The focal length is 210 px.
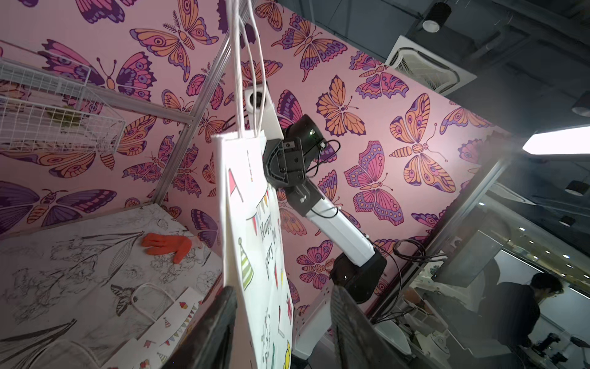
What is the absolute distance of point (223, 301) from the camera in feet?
0.262

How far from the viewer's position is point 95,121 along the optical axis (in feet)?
1.863

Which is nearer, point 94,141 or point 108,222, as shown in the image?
point 94,141

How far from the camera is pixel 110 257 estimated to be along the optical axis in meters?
0.619

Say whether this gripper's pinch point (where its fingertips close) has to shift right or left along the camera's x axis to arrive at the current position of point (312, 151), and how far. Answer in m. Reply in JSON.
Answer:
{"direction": "right", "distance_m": 0.051}

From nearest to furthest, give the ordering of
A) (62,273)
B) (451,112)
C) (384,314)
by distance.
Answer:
(62,273), (451,112), (384,314)

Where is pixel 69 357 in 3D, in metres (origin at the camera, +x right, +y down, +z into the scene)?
(-0.426, 0.327, 0.408)

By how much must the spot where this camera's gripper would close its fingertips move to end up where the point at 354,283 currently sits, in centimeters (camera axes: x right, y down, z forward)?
(14.2, 14.8, 33.3)

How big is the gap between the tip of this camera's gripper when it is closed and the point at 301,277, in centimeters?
81.1

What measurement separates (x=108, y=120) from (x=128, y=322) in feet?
1.688

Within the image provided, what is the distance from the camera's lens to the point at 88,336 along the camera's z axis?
17.71 inches

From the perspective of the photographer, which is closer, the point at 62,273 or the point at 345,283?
the point at 345,283

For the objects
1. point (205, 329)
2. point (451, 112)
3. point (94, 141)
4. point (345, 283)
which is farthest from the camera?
point (451, 112)

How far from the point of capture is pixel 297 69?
2.559 feet

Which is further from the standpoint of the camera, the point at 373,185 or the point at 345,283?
the point at 373,185

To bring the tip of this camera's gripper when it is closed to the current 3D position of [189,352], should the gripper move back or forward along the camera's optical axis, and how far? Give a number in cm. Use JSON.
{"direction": "back", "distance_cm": 3.8}

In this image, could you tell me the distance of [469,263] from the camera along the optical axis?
56.8 centimetres

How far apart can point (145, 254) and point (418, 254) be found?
0.928m

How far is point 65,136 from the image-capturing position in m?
0.539

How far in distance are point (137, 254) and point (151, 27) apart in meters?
0.643

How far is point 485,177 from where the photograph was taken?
636 mm

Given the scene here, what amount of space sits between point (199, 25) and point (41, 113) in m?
0.493

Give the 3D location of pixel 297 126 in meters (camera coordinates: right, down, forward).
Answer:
(0.022, -0.091, 0.371)

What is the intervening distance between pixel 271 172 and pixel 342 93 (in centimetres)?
59.7

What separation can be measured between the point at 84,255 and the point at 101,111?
0.379m

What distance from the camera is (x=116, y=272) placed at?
0.593 meters

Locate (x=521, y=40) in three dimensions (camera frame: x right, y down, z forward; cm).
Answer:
(192.8, -106.8, 169.0)
